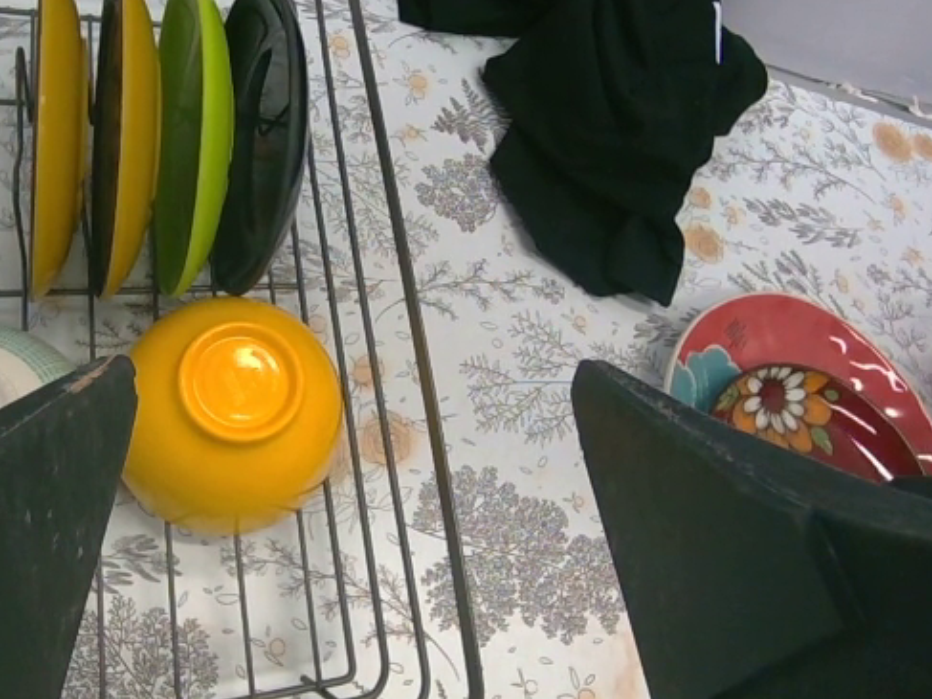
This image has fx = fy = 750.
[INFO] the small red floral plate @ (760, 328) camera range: 19.0 in
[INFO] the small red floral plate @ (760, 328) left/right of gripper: Right
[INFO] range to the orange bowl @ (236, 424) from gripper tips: 6.4 in
